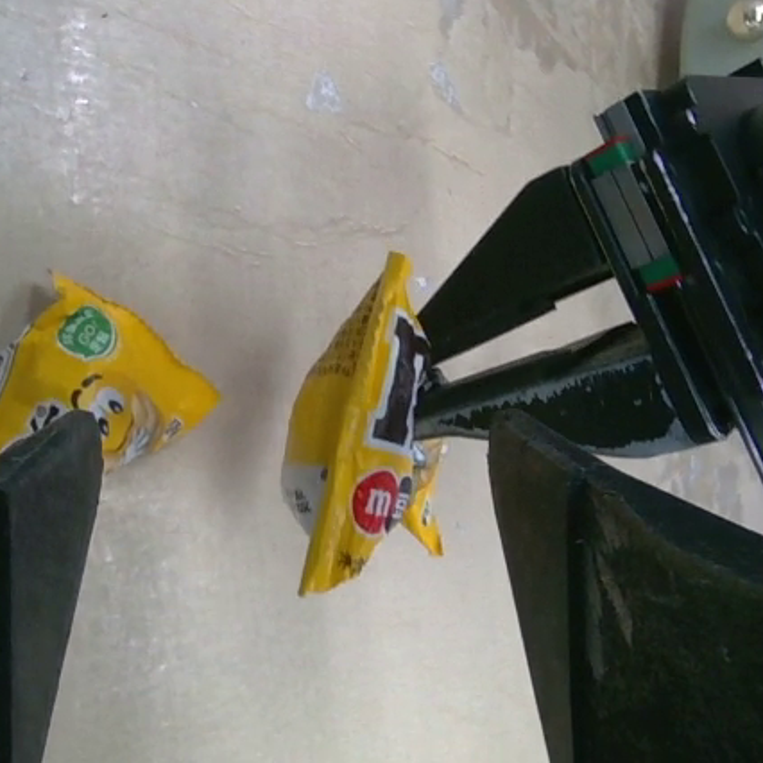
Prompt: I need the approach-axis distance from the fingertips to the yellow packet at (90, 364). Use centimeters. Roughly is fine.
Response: Approximately 4cm

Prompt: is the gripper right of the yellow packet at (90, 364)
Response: Yes

